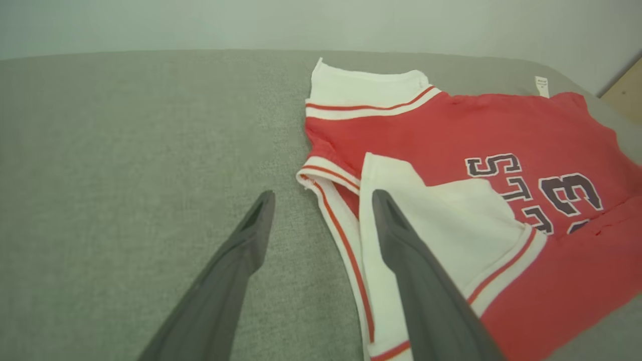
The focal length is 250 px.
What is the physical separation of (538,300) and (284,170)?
19.8 centimetres

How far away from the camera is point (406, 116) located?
0.250 metres

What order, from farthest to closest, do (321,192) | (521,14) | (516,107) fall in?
(521,14), (516,107), (321,192)

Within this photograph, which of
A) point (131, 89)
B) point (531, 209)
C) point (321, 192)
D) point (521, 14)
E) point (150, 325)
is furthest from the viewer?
point (521, 14)

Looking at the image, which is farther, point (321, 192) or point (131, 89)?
point (131, 89)

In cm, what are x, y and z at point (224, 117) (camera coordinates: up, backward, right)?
(6.5, -21.2, -8.5)

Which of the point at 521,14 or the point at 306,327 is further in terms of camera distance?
the point at 521,14

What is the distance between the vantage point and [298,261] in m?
0.150

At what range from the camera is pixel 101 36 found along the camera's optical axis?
37.5 centimetres

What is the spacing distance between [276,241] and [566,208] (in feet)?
0.853

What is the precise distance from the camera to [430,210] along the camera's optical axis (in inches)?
7.09

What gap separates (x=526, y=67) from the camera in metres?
0.456

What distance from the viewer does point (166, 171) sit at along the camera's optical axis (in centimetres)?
17.1

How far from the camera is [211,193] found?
165 mm

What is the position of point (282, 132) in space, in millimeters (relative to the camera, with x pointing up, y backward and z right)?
(51, -210, -34)

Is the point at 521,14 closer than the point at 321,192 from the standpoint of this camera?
No

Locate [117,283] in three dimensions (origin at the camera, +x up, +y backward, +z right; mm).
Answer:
(-51, -128, -112)

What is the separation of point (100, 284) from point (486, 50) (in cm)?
88.4

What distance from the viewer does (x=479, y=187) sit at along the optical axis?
198 millimetres

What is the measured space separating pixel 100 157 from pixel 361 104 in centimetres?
22.8

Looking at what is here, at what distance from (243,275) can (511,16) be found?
2.798 ft

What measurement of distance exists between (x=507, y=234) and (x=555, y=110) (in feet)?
0.891

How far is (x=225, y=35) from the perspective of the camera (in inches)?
17.10
